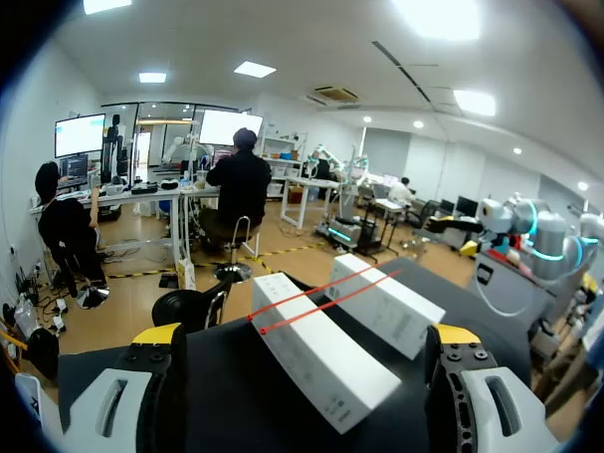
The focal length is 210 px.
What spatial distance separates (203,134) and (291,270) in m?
1.623

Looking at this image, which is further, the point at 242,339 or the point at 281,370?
the point at 242,339

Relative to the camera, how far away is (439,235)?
205.6 centimetres

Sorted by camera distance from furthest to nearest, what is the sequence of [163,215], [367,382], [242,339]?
[163,215] → [242,339] → [367,382]

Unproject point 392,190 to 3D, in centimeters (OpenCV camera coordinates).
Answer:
(207.8, -84.5, 450.8)

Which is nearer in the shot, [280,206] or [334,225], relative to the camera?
[334,225]

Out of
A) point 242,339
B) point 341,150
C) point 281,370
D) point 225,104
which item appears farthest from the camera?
point 341,150

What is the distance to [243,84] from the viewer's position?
11.701ft

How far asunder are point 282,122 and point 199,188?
146.93 inches

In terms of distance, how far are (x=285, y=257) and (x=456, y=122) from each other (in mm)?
3819

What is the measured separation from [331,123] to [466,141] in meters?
3.615

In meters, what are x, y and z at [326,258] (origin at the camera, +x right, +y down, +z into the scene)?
(0.302, 0.386, 2.530)

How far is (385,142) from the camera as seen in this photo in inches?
218.75

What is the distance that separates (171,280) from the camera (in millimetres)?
1523

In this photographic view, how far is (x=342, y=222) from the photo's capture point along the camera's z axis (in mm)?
2895

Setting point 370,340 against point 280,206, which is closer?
point 370,340

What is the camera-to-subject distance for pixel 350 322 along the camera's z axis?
0.437 meters

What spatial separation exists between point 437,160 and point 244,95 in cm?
506.6

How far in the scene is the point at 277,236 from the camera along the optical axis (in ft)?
9.513

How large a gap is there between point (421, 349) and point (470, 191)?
511.8 cm

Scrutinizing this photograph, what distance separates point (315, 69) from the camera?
263.9 centimetres

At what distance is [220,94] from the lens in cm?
423.5

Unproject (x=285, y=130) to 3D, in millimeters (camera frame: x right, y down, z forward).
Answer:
(-420, -2324, 4748)
